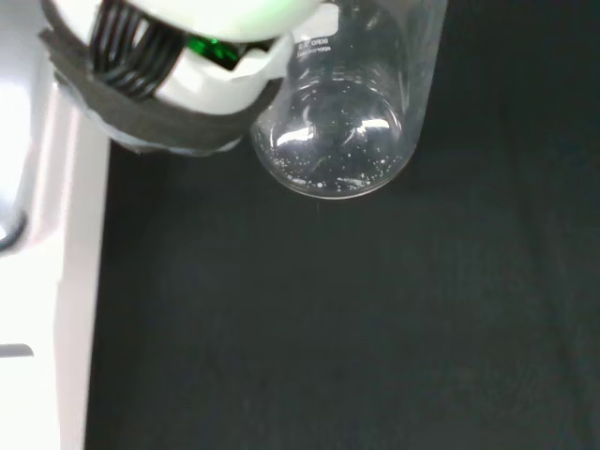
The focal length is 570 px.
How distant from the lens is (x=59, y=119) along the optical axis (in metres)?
0.243

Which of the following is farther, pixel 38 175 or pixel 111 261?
pixel 111 261

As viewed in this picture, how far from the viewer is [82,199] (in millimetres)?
252

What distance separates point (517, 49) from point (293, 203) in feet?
0.598

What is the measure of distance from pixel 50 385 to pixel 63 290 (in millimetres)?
36

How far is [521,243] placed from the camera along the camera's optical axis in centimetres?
30.0

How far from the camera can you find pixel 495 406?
0.261m

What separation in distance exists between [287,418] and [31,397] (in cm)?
10.4

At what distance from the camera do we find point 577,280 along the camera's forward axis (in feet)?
0.961

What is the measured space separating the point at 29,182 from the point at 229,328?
0.107 meters

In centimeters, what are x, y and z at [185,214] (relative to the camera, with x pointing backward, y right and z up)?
(-29.5, -6.0, 0.6)

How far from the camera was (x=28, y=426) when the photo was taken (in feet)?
0.680

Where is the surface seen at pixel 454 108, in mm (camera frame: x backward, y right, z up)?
(-338, 89, 69)

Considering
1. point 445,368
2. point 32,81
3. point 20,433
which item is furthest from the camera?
point 445,368

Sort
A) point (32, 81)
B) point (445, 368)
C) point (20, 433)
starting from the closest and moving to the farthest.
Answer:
1. point (20, 433)
2. point (32, 81)
3. point (445, 368)

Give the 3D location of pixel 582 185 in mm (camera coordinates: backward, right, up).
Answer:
(-320, 155, 23)

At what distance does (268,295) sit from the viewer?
278 millimetres

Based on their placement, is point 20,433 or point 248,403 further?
point 248,403

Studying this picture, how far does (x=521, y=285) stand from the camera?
29.0 centimetres

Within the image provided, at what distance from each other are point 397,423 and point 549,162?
0.564ft

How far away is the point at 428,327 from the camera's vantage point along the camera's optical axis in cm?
27.6

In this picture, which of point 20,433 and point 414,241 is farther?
point 414,241

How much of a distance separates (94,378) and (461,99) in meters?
0.250
